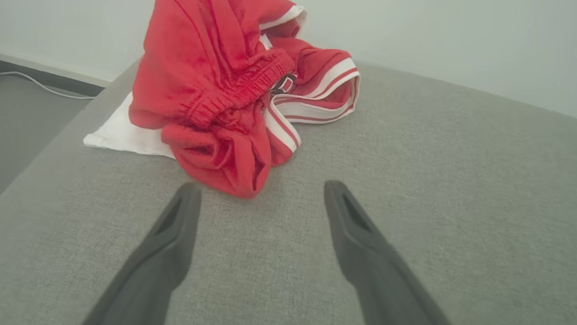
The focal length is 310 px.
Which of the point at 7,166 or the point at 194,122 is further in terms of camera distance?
the point at 7,166

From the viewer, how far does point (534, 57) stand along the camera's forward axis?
607mm

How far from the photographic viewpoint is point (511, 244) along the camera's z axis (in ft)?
0.869

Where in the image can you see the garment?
[202,71]

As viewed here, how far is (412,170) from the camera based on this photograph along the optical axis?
304 mm

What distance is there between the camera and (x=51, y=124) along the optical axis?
2.684ft

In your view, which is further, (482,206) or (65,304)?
(482,206)

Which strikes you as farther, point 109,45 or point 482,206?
point 109,45

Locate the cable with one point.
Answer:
(46, 88)

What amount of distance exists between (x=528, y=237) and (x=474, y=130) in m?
0.149

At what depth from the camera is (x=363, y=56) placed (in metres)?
0.659

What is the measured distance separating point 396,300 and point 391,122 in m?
0.316

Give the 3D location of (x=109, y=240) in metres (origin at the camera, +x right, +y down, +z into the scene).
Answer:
(-0.125, 0.055, 0.208)

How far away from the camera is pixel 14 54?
0.854 meters

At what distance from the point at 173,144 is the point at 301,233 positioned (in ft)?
0.373

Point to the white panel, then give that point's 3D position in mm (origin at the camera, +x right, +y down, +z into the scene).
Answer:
(119, 134), at (-151, -25, 270)

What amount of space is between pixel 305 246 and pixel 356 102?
0.676 feet

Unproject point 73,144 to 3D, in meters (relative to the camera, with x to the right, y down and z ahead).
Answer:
(-0.189, -0.016, 0.262)

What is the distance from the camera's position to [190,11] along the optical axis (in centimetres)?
23.6

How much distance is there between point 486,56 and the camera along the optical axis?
62.3 cm
